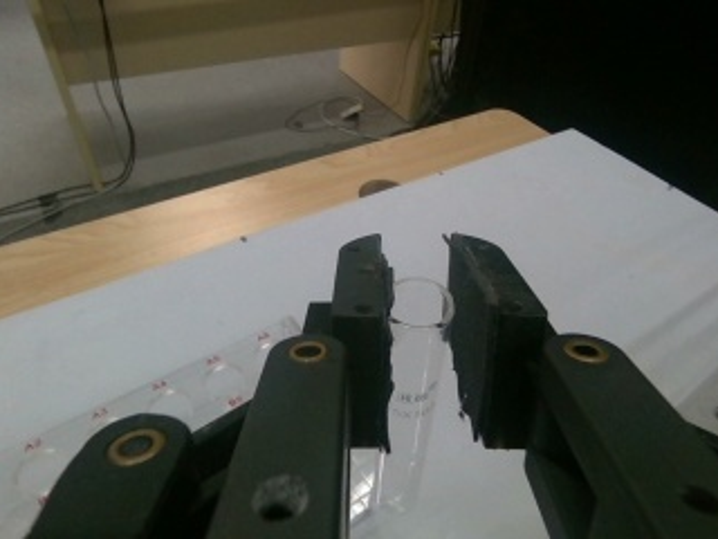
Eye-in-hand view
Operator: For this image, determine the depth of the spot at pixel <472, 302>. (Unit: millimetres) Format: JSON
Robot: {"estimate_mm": 90}
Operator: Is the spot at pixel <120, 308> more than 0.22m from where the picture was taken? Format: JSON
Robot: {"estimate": true}
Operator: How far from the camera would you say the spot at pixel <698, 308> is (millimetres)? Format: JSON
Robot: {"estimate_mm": 360}
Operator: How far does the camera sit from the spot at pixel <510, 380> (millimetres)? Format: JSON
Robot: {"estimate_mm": 80}
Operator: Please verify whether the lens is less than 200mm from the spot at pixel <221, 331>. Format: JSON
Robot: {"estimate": false}
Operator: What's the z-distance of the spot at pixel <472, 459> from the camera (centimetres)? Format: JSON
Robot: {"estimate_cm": 26.6}
